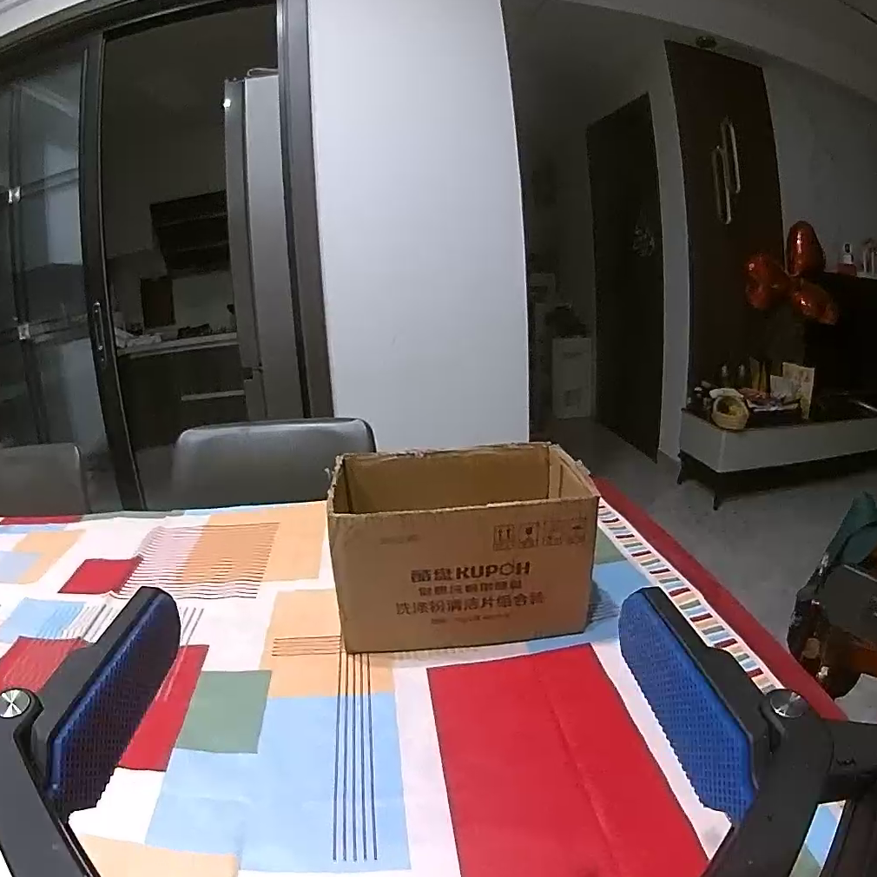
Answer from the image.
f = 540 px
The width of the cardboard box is 22.7 cm.
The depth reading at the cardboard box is 43.9 cm.
